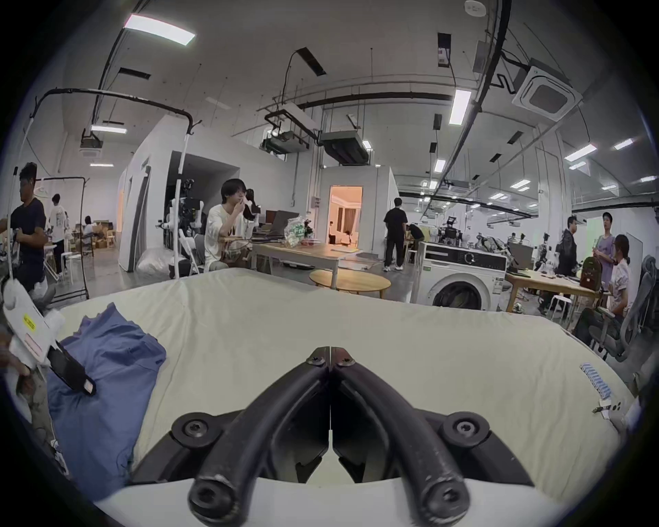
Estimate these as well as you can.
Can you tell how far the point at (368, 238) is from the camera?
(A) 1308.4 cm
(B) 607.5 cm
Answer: B
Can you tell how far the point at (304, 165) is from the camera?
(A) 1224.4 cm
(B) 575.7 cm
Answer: B
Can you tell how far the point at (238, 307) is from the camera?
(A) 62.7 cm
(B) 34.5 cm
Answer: A
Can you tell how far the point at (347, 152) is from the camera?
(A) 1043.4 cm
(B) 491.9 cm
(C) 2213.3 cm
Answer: B
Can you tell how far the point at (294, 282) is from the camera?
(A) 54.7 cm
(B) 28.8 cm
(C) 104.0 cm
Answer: C
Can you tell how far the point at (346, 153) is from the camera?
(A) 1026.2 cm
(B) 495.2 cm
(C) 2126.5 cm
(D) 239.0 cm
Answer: B
